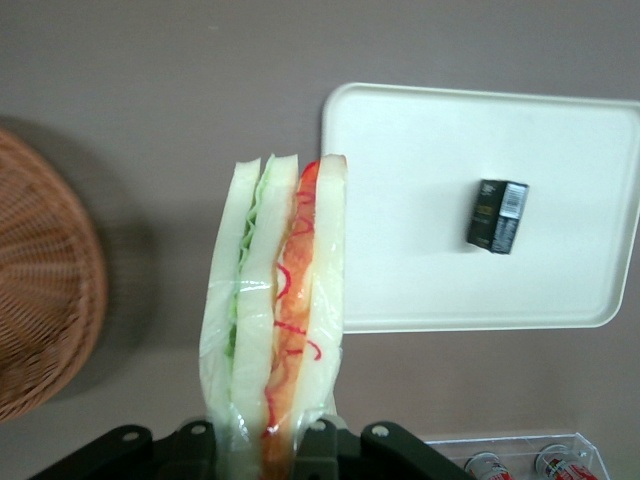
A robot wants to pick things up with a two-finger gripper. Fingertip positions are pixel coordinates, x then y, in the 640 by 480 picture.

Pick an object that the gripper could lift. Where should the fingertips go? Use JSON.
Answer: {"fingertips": [[483, 254], [502, 173]]}

